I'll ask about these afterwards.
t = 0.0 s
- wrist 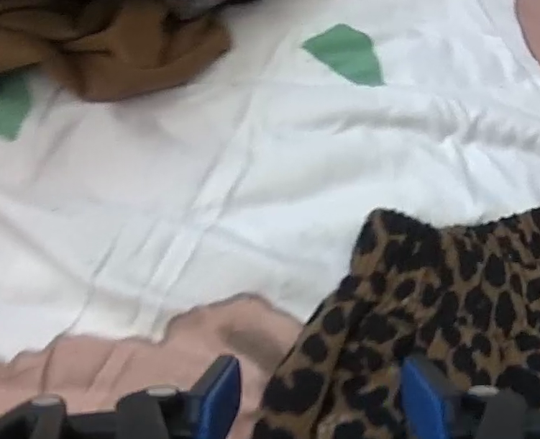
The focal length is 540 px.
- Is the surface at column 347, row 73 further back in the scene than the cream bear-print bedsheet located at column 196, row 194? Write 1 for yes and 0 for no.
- 1
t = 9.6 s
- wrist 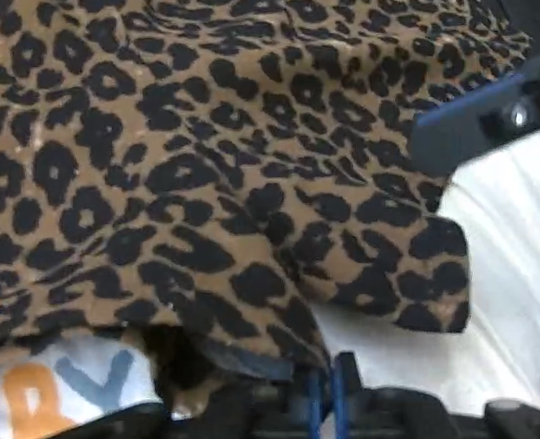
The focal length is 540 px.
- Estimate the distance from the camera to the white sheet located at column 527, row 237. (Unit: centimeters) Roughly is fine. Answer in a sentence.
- I'd estimate 32cm.
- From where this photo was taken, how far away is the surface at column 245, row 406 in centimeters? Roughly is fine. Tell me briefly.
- Somewhere near 10cm.
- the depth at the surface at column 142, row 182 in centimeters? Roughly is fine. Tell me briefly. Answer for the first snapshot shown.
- Close to 25cm.
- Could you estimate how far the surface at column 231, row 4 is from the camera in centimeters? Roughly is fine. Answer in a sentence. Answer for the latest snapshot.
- I'd estimate 30cm.
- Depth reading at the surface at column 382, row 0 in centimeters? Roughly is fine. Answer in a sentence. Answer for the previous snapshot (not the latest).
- The depth is 32cm.
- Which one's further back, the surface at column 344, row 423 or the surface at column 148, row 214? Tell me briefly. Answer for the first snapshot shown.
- The surface at column 148, row 214, by depth.
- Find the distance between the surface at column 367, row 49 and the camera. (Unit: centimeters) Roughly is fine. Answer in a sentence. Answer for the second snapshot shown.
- That's 31cm.
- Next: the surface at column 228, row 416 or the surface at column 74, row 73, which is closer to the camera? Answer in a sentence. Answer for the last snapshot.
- The surface at column 228, row 416 sits closer.
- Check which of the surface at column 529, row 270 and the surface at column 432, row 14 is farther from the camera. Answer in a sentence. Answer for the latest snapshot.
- The surface at column 432, row 14 is the more distant one.
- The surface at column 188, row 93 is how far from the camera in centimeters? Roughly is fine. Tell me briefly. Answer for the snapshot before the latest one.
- 28cm from the camera.
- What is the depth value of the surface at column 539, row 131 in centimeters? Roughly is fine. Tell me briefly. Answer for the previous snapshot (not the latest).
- About 29cm.
